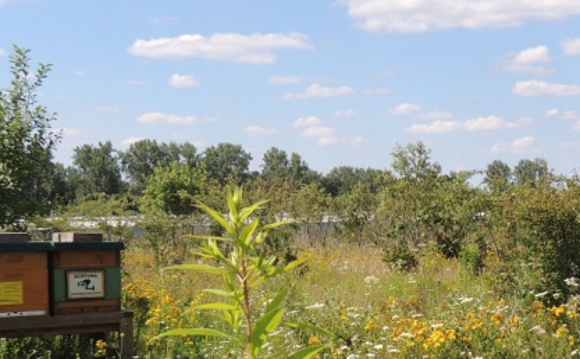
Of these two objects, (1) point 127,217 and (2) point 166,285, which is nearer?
(2) point 166,285

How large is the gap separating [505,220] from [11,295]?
4.78 meters

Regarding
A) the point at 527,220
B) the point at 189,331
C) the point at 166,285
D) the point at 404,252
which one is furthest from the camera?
the point at 404,252

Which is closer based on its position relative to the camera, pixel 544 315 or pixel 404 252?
pixel 544 315

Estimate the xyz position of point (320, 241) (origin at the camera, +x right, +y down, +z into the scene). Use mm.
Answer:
(711, 1429, 19607)

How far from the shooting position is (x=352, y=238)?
1964cm

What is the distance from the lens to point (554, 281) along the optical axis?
26.5ft

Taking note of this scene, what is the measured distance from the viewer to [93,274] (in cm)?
816

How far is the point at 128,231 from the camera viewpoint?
16488mm

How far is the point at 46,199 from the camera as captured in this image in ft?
37.9

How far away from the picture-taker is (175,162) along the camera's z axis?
4197 centimetres

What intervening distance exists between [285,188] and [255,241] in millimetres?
19425

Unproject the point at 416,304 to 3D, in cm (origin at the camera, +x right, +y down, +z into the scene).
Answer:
(127, 126, 845)

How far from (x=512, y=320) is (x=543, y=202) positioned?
6.99ft

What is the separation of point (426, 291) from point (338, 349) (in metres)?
4.43

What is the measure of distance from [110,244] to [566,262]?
440cm

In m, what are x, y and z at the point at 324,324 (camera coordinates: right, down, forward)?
(0.28, 1.19, 6.90)

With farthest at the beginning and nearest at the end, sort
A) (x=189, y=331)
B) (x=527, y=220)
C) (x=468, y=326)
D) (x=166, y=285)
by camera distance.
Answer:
1. (x=166, y=285)
2. (x=527, y=220)
3. (x=468, y=326)
4. (x=189, y=331)

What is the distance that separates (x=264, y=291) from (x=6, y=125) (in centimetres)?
414

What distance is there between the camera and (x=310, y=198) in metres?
20.1

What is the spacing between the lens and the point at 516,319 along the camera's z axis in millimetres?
6414

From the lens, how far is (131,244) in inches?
693

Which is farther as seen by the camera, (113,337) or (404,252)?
(404,252)
